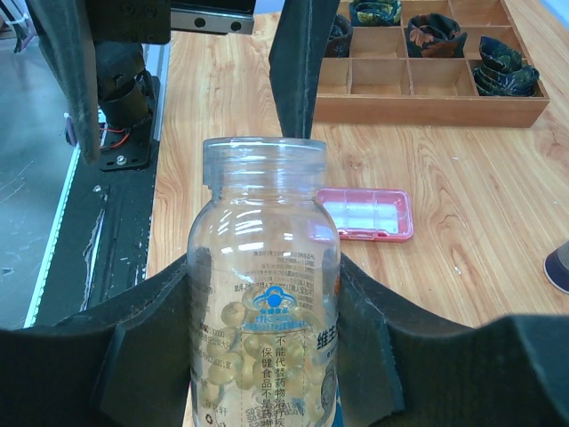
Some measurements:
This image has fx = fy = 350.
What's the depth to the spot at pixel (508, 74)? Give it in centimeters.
Maybe 45.3 centimeters.

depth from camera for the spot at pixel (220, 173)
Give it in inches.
Somewhere near 3.8 inches.

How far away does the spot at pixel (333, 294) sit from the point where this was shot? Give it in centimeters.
About 10.6 centimeters from the camera.

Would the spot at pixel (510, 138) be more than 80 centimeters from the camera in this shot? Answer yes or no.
No

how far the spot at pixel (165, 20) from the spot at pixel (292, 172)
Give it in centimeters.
Approximately 13.0 centimeters.

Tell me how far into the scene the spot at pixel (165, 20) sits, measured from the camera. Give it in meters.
Depth: 0.171 meters.

